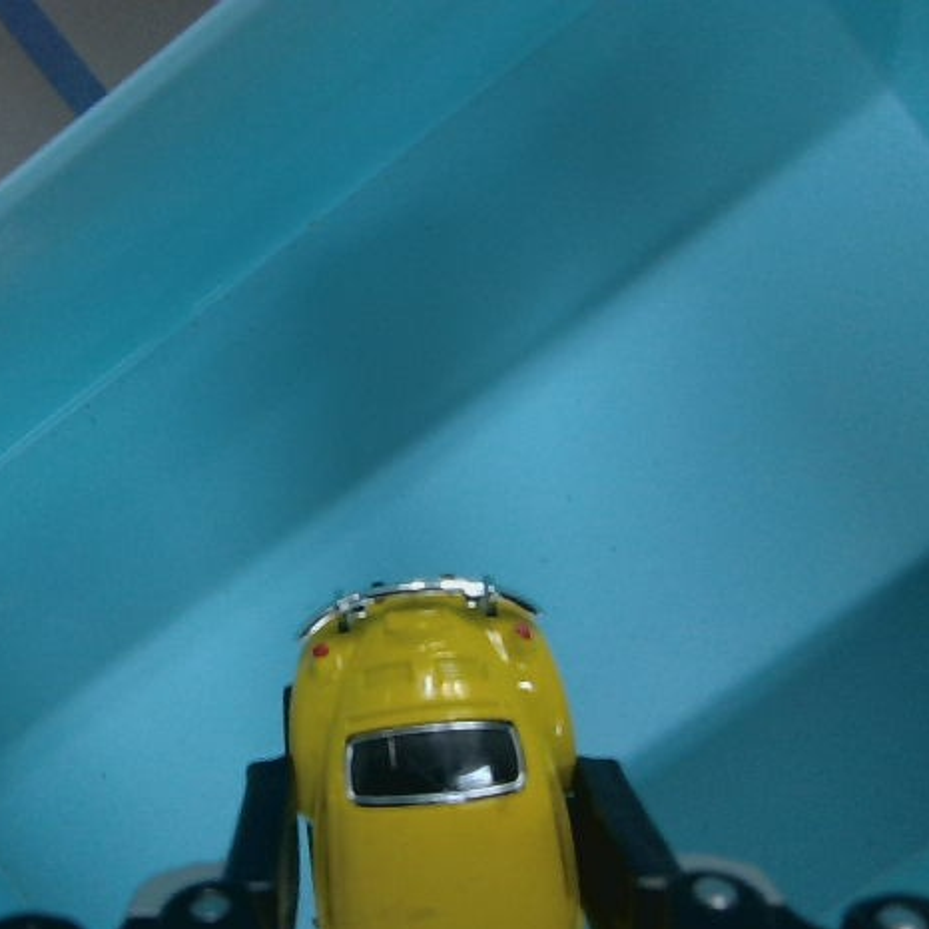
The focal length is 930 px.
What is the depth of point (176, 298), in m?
0.22
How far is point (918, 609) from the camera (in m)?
0.23
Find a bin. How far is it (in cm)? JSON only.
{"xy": [593, 304], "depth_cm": 22.9}
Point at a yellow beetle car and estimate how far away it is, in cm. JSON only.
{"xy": [429, 712], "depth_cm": 13.8}
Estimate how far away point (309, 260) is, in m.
0.23
